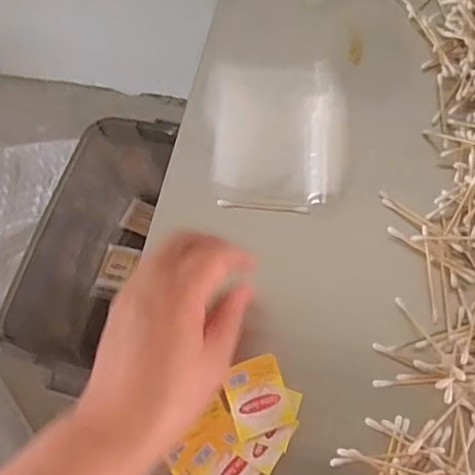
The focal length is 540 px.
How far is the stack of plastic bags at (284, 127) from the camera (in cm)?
44.3
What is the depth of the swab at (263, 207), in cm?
42.6
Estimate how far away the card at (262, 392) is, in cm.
36.2
